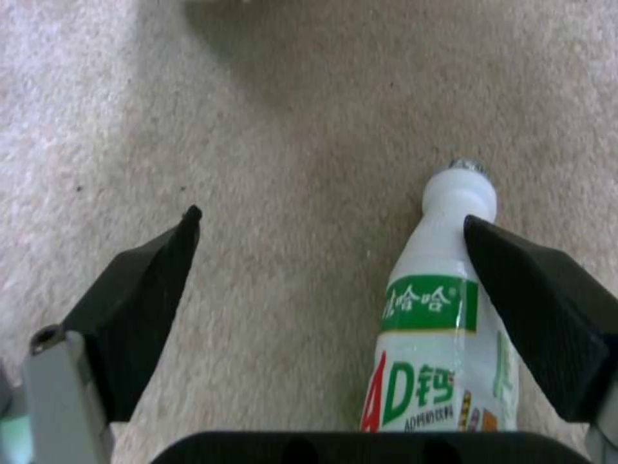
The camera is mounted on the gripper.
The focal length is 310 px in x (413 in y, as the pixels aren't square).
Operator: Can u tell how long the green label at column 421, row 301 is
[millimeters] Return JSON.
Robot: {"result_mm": 31}
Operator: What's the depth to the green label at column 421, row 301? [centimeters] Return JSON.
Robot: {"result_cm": 11.0}
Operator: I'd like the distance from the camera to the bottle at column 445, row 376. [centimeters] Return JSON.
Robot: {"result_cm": 9.7}
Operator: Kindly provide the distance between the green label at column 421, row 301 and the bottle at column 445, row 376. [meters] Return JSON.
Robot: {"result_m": 0.020}
